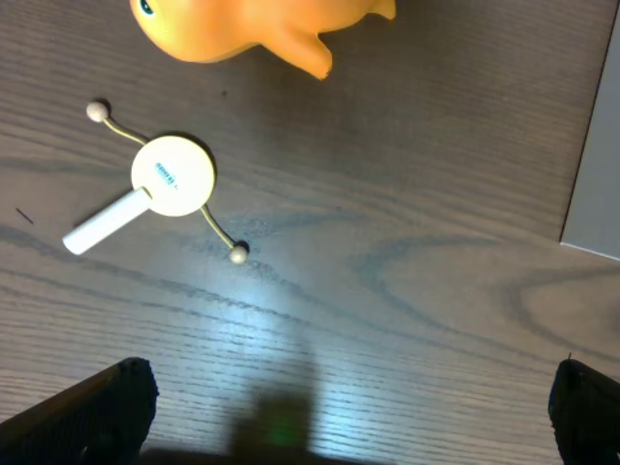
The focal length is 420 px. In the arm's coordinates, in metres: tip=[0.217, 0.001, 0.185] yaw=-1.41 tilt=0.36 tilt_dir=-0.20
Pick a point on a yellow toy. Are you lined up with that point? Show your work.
Yellow toy: pixel (202, 30)
Going straight down, the gripper lands at: (307, 246)
Error right in the image ≈ -0.056 m
Error up in the image ≈ 0.119 m
Image right, in the arm's axes = (cos(yaw), sin(yaw)) = (cos(-1.41), sin(-1.41)) = (0.160, -0.987)
Image up, in the arm's axes = (-sin(yaw), cos(yaw)) = (0.987, 0.160)
Move = error right × image right + error up × image up = -0.056 × (0.160, -0.987) + 0.119 × (0.987, 0.160) = (0.108, 0.074) m
Goal = tip + move = (0.217, 0.001) + (0.108, 0.074) = (0.325, 0.075) m
Length of the move = √(0.108² + 0.074²) = 0.131 m
Lined up (within 0.02 m)? 0.131 ≥ 0.02, so no
